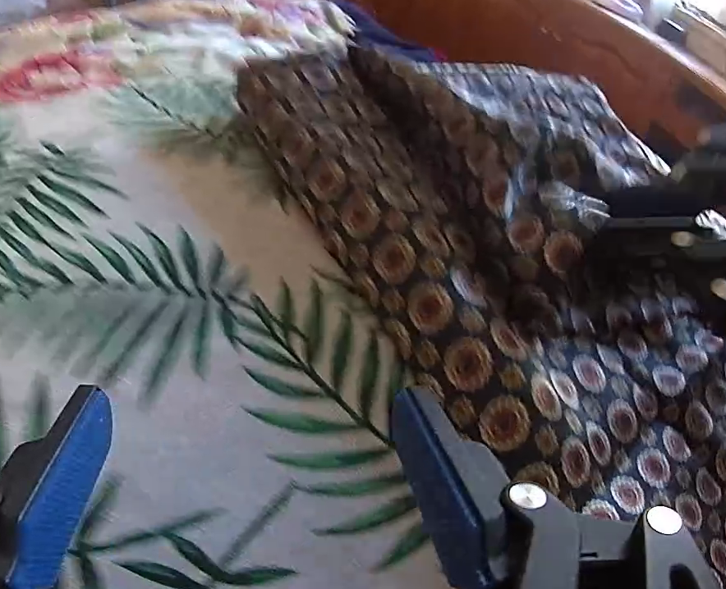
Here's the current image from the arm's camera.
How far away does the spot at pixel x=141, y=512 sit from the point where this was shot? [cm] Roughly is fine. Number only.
12

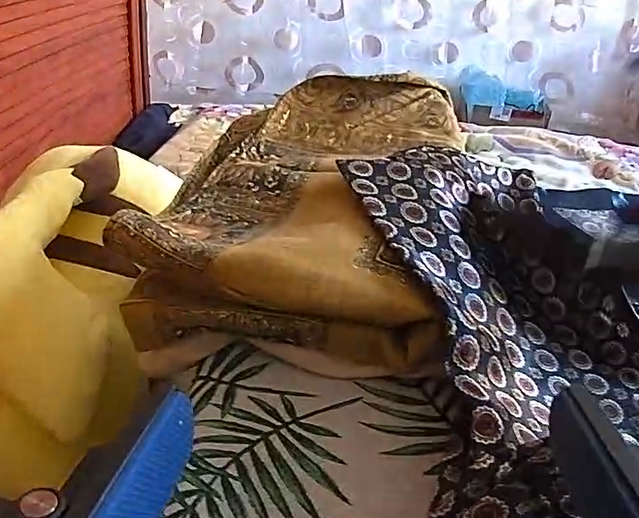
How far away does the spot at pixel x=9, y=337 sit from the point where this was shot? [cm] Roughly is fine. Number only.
34

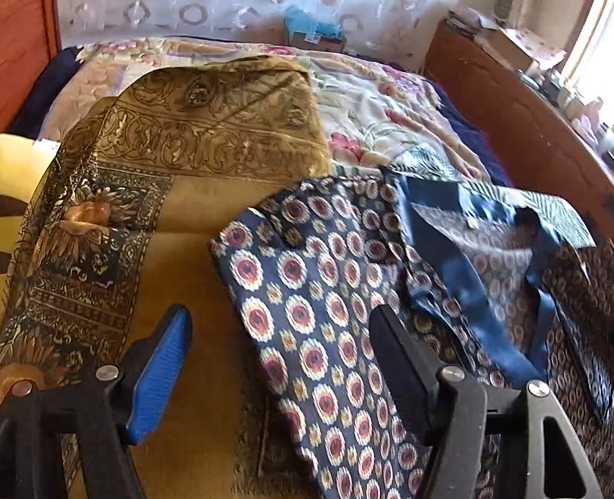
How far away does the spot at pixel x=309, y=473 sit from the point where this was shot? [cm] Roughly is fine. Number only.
10

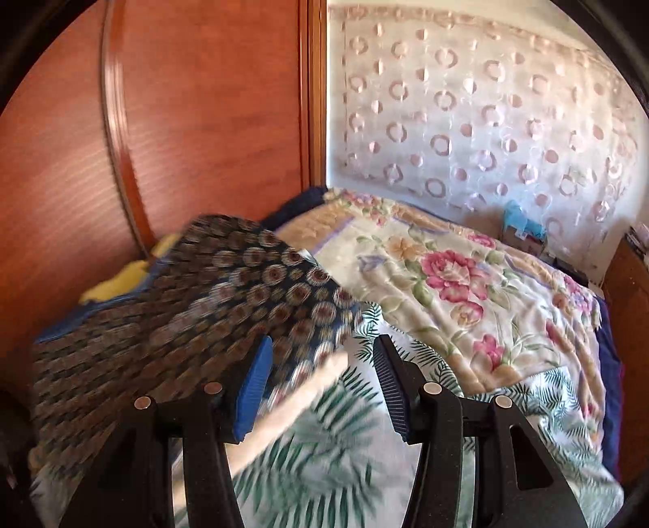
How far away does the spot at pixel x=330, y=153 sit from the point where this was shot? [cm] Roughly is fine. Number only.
177

